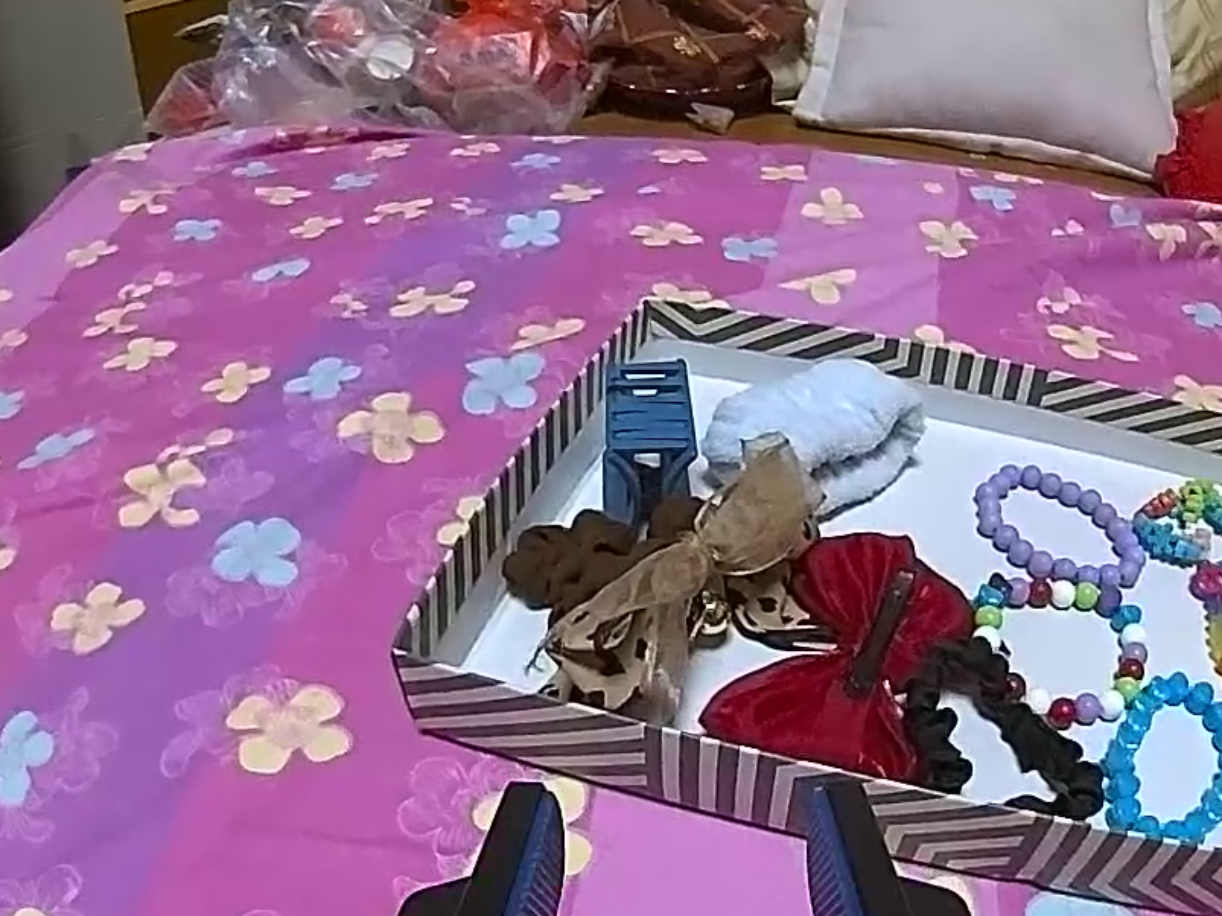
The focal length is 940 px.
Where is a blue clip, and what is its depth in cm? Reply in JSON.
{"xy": [646, 438], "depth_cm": 31.2}
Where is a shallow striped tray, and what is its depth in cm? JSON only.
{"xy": [1009, 851], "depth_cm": 23.0}
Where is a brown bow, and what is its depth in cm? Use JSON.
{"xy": [671, 583], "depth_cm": 26.3}
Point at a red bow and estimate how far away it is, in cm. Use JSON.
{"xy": [821, 711], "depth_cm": 26.5}
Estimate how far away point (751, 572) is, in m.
0.29
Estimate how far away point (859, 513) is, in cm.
35.9
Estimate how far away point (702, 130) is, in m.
0.87
